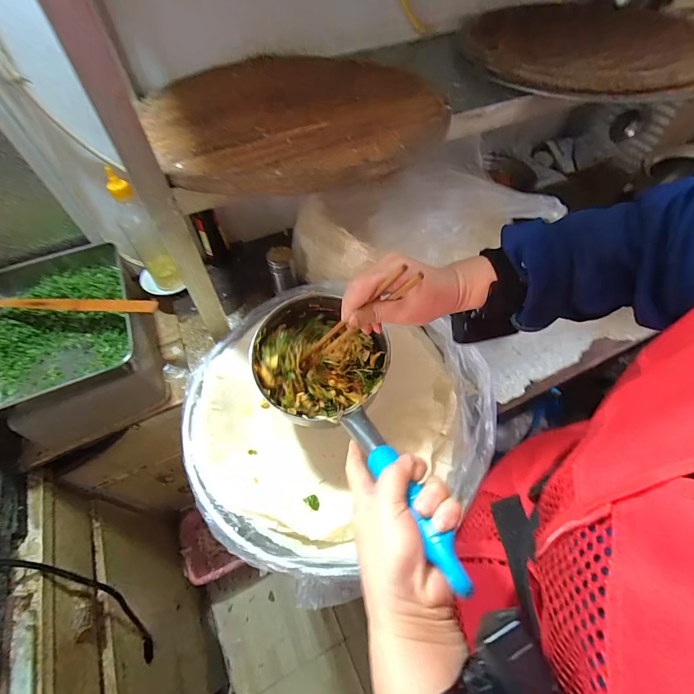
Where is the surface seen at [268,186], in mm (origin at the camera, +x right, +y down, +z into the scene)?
(-79, -161, 354)

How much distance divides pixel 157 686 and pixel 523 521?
0.76m

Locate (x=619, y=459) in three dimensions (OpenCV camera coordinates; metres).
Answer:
(0.144, 0.059, 0.186)

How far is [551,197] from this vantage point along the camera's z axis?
0.56 m

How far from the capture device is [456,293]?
1.129 ft

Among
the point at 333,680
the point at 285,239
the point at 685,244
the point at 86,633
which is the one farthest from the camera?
the point at 333,680

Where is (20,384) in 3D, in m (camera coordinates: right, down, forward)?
(-0.512, 0.058, 0.554)

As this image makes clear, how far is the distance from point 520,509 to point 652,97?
21.83 inches

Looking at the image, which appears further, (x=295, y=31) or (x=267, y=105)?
(x=295, y=31)

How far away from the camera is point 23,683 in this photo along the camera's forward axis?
43.7cm

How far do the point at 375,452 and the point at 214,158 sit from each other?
0.35 m

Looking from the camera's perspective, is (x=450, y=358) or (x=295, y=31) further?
(x=295, y=31)

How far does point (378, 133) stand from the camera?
398 mm

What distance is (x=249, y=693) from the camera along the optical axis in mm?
918

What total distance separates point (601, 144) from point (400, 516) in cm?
111.7

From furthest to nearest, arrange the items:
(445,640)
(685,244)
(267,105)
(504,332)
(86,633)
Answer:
(86,633)
(267,105)
(504,332)
(685,244)
(445,640)

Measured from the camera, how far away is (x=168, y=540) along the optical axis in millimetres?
950

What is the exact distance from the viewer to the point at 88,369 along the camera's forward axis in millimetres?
570

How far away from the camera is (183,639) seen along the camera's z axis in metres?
0.81

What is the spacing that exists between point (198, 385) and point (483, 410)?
1.291ft

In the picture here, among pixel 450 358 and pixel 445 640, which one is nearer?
pixel 445 640

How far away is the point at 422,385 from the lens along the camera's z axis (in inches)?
20.26

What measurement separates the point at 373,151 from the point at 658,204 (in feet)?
0.87
